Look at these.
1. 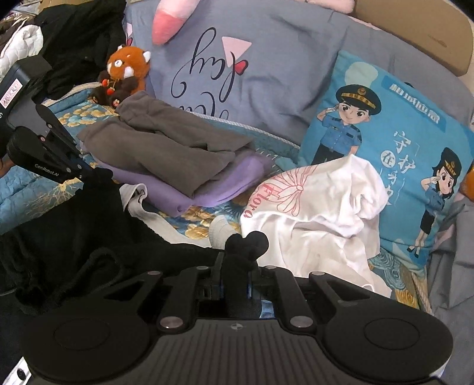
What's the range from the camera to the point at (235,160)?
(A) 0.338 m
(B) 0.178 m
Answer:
A
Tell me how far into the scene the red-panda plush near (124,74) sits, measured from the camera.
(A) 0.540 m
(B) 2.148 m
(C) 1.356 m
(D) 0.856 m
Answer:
A
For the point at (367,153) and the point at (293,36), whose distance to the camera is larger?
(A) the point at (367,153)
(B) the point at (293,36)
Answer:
B
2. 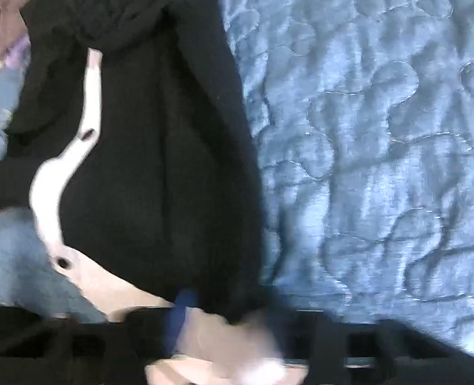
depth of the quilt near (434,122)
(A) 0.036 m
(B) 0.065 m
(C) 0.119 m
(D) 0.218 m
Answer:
C
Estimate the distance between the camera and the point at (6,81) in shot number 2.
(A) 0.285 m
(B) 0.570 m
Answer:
B
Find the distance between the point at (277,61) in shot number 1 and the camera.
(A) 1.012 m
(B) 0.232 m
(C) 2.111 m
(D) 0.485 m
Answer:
D
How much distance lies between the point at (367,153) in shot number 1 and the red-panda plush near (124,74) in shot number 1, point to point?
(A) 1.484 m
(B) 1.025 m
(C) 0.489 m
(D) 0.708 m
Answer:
D
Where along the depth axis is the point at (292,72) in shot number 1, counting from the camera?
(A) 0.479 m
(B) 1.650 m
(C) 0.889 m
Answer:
A
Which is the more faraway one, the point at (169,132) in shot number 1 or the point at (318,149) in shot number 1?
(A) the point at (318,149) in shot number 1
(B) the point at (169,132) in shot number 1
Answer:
A
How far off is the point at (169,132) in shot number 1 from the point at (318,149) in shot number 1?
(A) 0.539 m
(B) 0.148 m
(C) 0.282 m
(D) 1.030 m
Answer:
C
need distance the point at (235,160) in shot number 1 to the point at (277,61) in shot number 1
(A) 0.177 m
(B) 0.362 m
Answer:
B
